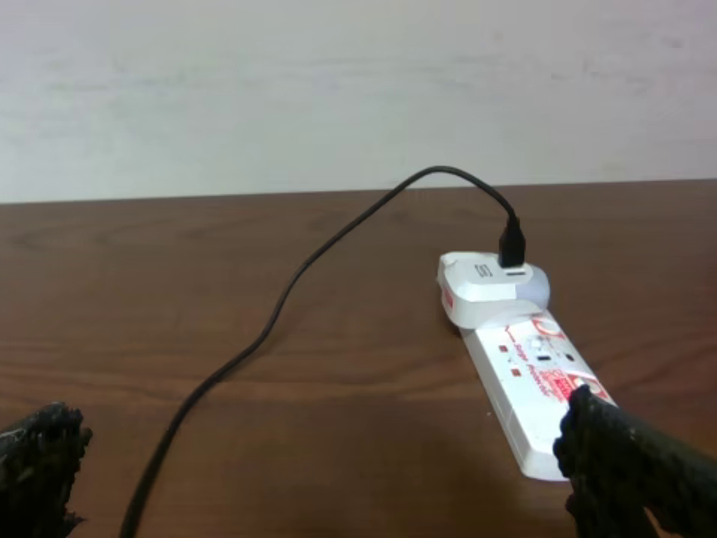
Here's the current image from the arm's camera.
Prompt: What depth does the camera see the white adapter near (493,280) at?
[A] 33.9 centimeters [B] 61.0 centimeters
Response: [A] 33.9 centimeters

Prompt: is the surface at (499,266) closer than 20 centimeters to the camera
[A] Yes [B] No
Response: [B] No

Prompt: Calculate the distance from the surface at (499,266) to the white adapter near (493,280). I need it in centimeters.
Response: 1.8 centimeters

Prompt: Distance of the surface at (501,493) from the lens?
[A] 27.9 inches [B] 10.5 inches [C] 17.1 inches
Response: [B] 10.5 inches

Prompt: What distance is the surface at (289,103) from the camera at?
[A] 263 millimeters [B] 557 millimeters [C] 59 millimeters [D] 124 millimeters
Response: [B] 557 millimeters

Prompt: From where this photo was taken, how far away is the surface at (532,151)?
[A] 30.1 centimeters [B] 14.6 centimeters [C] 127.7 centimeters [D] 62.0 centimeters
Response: [D] 62.0 centimeters

